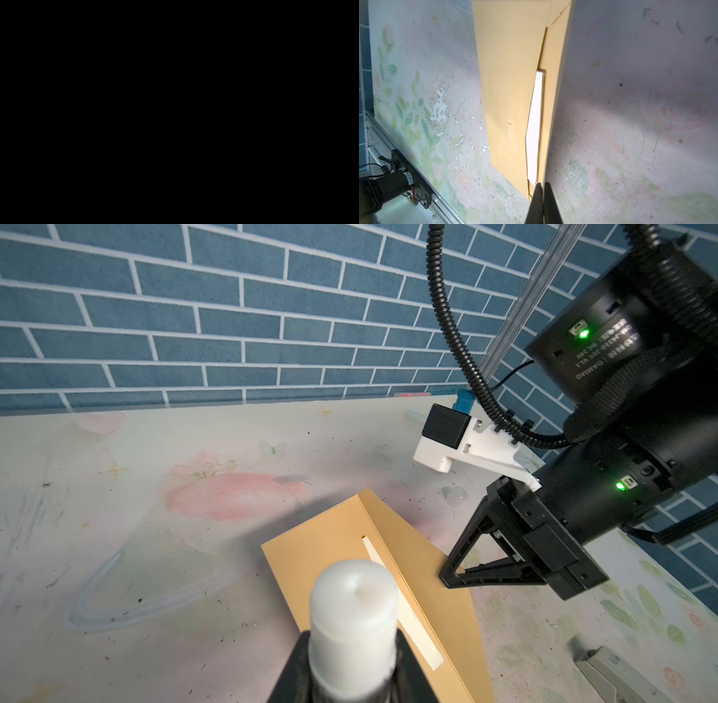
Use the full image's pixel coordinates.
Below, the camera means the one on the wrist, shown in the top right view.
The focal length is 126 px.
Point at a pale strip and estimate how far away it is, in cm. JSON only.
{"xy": [535, 126], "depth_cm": 11.9}
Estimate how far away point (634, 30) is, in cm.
12.3
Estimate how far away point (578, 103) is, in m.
0.155
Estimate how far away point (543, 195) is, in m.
0.080
